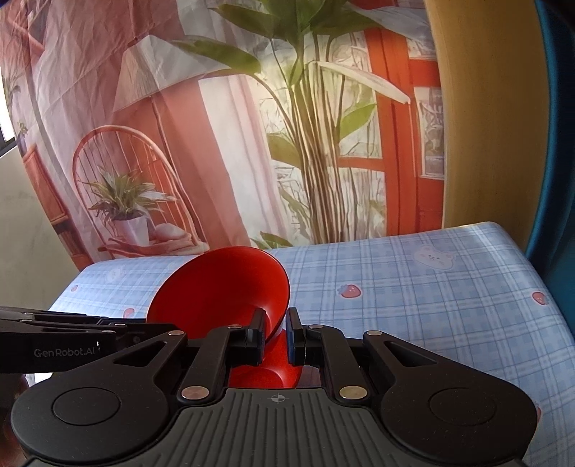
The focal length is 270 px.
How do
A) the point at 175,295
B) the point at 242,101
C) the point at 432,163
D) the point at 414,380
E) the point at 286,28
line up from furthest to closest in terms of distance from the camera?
the point at 242,101
the point at 432,163
the point at 286,28
the point at 175,295
the point at 414,380

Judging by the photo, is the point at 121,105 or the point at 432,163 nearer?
the point at 432,163

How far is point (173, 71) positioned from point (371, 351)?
20.44 inches

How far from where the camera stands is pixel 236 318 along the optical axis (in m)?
0.20

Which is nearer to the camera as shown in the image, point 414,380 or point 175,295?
point 414,380

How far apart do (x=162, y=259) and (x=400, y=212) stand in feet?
1.60

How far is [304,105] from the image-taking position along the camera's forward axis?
1.250 ft

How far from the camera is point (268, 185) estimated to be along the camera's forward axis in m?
0.50

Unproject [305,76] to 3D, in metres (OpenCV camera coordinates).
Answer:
(0.045, -0.269, 0.351)

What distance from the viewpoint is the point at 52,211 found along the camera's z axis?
75.3cm

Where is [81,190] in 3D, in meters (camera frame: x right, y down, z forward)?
(-0.586, -0.182, 0.639)

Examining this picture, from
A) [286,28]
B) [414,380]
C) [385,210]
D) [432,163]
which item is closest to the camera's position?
[414,380]

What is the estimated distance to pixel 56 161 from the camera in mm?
597

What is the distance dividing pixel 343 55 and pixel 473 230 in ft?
1.16

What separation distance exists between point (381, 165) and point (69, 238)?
1.06 m

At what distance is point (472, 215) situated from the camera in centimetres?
41.3

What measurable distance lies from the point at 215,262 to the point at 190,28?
42.5 cm

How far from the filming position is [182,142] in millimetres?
475

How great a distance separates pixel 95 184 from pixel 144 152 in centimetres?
23.6

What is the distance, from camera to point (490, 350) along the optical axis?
0.671 ft

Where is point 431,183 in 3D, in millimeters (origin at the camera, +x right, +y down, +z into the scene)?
(259, -112, 385)

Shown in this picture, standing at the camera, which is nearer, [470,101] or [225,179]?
[470,101]

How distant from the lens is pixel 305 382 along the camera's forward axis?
0.25 m
